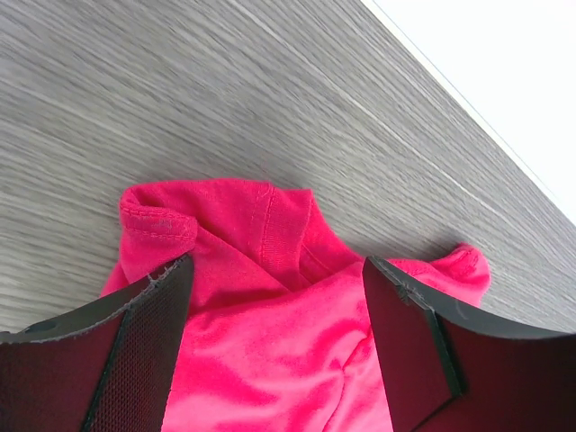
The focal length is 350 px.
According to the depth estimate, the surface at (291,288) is 17 cm from the camera.
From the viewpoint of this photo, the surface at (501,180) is 25 cm away.
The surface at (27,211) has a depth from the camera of 12 cm.
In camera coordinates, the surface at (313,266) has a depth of 18 cm.
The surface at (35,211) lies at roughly 13 cm from the camera.
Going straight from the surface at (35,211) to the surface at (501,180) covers 28 cm.
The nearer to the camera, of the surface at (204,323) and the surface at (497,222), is the surface at (204,323).
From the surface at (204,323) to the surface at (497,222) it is 22 cm.
